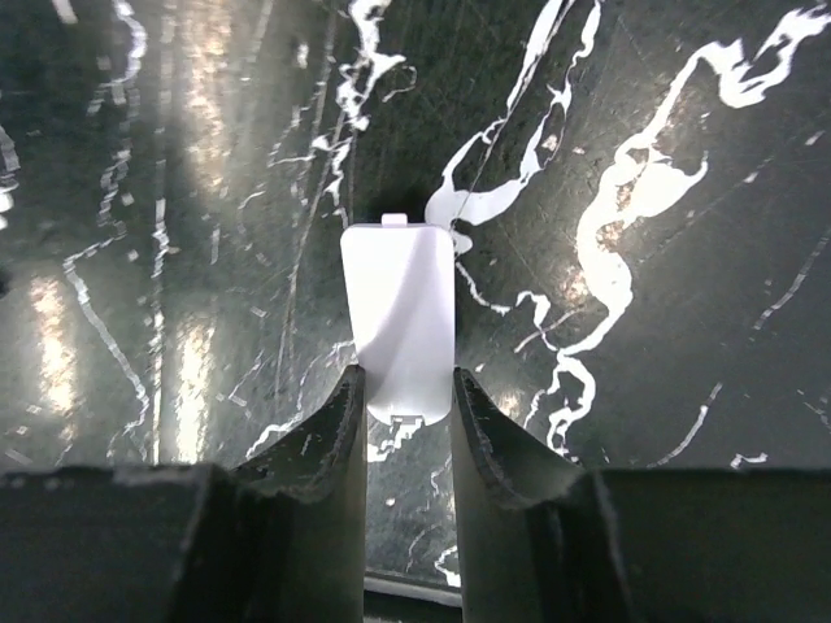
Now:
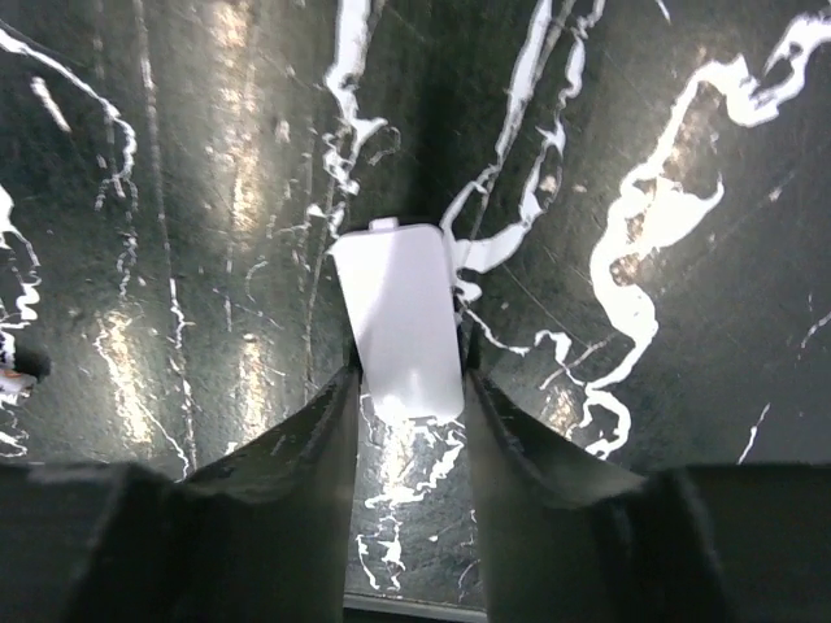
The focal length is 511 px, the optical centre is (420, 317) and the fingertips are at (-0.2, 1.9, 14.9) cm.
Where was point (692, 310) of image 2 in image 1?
[664, 284]
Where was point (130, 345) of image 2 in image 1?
[104, 269]
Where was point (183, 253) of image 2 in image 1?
[177, 173]
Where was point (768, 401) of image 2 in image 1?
[719, 381]
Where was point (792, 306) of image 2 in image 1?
[752, 289]
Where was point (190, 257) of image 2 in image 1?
[183, 178]
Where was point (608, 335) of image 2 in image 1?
[585, 301]
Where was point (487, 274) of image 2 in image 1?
[480, 228]
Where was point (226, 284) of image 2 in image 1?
[218, 212]
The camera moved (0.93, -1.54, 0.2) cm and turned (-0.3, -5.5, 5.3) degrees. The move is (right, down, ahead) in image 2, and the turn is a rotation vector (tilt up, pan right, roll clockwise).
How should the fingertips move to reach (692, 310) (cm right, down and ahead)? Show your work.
In image 1: (664, 284)
Lens distortion: small
Without the rotation = (664, 284) rotated by (0.3, 5.5, -5.3) degrees = (723, 254)
Disparity in y = 254 − 310 = -56 px
Pixels from centre = 254 − 317 = -63 px
Depth = (focal length × move down − pixels from centre × move ahead) / disparity = (511 × (-1.54) − (-63) × 0.2) / (-56) = (-786.94 − (-12.6)) / (-56) = -774.34 / (-56) = 13.8 cm
Right of the camera = (x − centre x) × depth / focal length = (692 − 420) × 13.8 / 511 = 7.3 cm
Down from the camera = (y − centre y) × depth / focal length = (310 − 317) × 13.8 / 511 = -0.2 cm
From the fingertips = (right, down, depth) − fingertips = (7.3, -0.2, 13.8) − (-0.2, 1.9, 14.9) = (7.5, -2.1, -1.1) cm
Between the fingers? no
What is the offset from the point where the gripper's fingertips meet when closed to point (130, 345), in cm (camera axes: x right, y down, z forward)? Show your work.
In image 1: (104, 269)
Lens distortion: small
Without the rotation = (104, 269) rotated by (0.3, 5.5, -5.3) degrees = (165, 295)
Disparity in y = 295 − 345 = -50 px
Pixels from centre = 295 − 317 = -22 px
Depth = (focal length × move down − pixels from centre × move ahead) / disparity = (511 × (-1.54) − (-22) × 0.2) / (-50) = (-786.94 − (-4.4)) / (-50) = -782.54 / (-50) = 15.7 cm
Right of the camera = (x − centre x) × depth / focal length = (130 − 420) × 15.7 / 511 = -8.9 cm
Down from the camera = (y − centre y) × depth / focal length = (345 − 317) × 15.7 / 511 = 0.9 cm
From the fingertips = (right, down, depth) − fingertips = (-8.9, 0.9, 15.7) − (-0.2, 1.9, 14.9) = (-8.7, -1.0, 0.8) cm
Between the fingers? no
